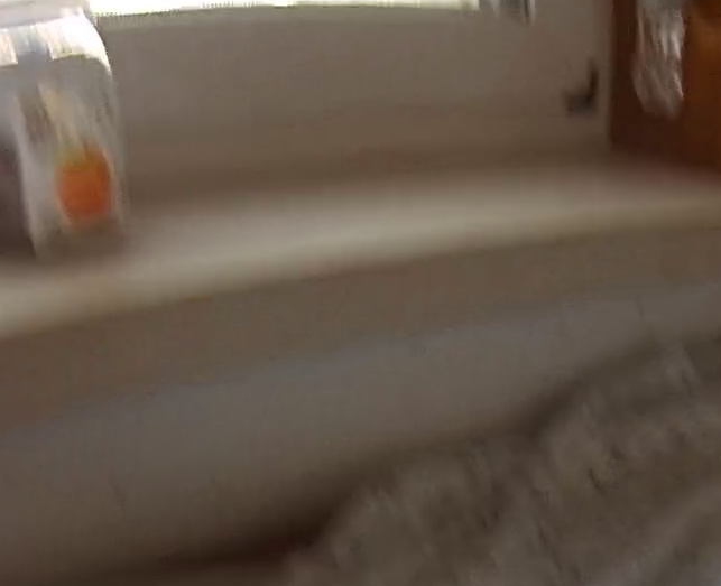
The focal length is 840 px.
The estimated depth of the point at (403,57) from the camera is 38.7 centimeters.
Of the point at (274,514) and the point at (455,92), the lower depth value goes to the point at (274,514).
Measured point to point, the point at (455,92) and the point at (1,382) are 28.7 centimeters apart.
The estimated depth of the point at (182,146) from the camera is 33.8 centimeters.
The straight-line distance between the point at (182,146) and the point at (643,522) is 23.1 centimeters.
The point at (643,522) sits 27.3 centimeters from the camera.
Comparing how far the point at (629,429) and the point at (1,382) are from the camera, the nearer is the point at (1,382).
